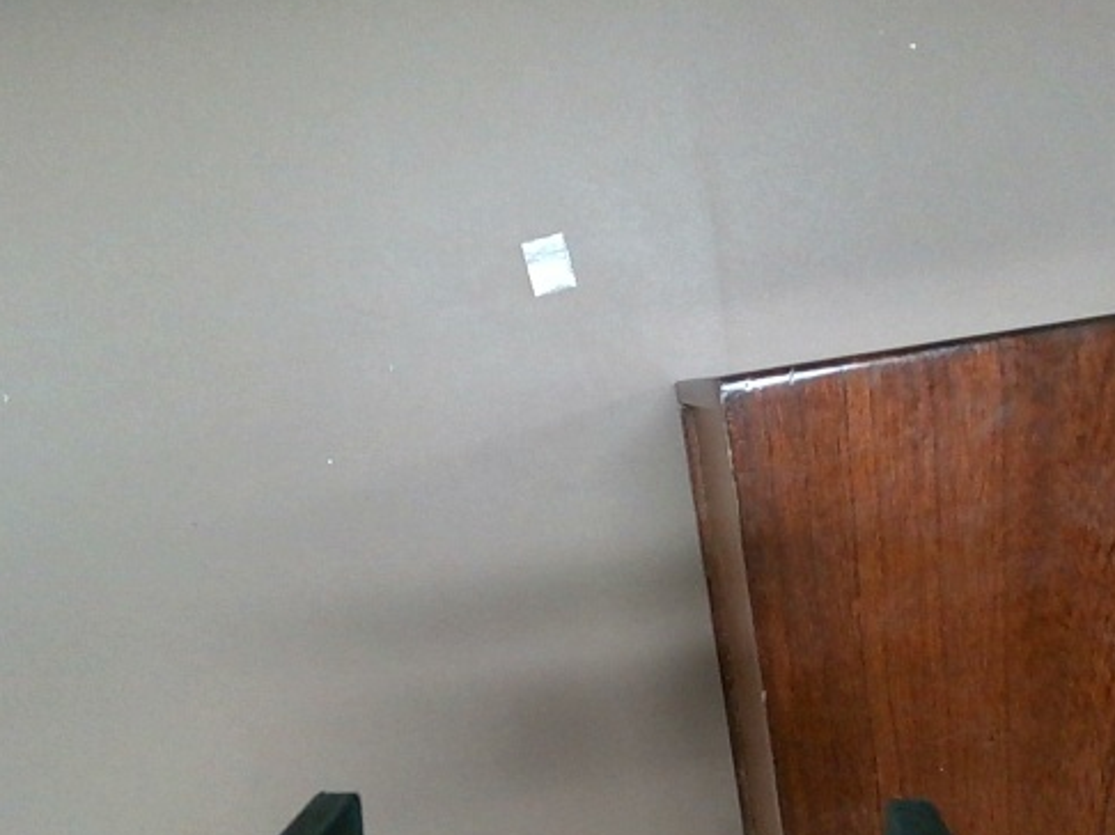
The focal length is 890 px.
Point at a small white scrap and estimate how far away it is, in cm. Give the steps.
Position in the image: (547, 267)
Edge pixels: (541, 237), (556, 292)
Apparent size = √((556 − 541)² + (292 − 237)²) = 57 px
Actual size ≈ 3.1 cm
Distance from the camera = focal length × actual size / apparent size = 890 × 3.1 / 57 = 48.4 cm
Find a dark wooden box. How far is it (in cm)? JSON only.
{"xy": [1035, 675], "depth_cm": 31.7}
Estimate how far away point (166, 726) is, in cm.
52.4
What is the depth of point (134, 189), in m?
0.47
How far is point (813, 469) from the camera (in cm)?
30.1
